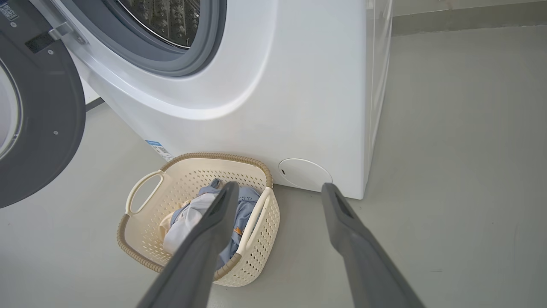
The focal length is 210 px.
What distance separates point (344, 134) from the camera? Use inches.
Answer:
Maybe 11.1 inches.
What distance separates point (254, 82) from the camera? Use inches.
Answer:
Maybe 11.0 inches.
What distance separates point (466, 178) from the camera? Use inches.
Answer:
Maybe 14.9 inches.
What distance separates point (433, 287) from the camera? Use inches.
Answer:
Maybe 11.6 inches.
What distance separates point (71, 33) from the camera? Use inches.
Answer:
Maybe 14.0 inches.
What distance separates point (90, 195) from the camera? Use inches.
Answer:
Maybe 27.9 inches.
